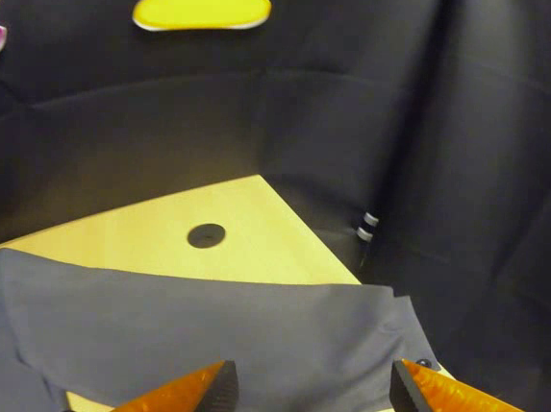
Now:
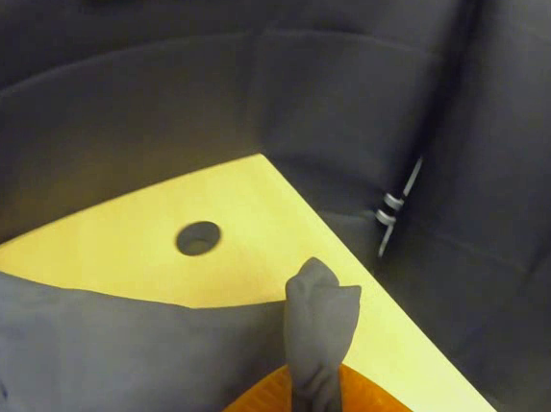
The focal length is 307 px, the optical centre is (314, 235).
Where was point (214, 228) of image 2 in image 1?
[221, 229]
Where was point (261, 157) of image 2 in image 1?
[259, 177]
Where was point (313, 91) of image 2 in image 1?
[302, 123]
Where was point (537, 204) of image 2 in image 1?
[494, 214]
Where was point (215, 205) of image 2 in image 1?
[222, 214]
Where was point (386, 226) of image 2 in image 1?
[365, 241]
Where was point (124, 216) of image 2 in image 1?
[143, 218]
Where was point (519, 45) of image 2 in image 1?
[476, 79]
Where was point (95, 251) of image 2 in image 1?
[117, 243]
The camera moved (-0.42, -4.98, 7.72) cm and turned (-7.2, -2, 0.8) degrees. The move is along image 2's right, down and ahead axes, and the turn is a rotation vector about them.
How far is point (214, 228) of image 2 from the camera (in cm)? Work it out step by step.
Same point in image 1: (221, 229)
Lens distortion: small
With the camera's turn undone = (221, 229) rotated by (7.2, 2, -0.8) degrees = (231, 192)
Parallax in y = 192 - 228 = -36 px
Pixels from centre = 192 - 235 = -43 px
Depth = (focal length * move down - pixels from centre * move ahead) / parallax = (307 * (-4.98) - (-43) * 7.72) / (-36) = (-1528.86 - (-331.96)) / (-36) = -1196.9 / (-36) = 33.2 cm
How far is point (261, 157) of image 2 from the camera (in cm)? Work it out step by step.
Same point in image 1: (259, 177)
Lens distortion: too large to triangulate
Depth by eye: about 43.9 cm
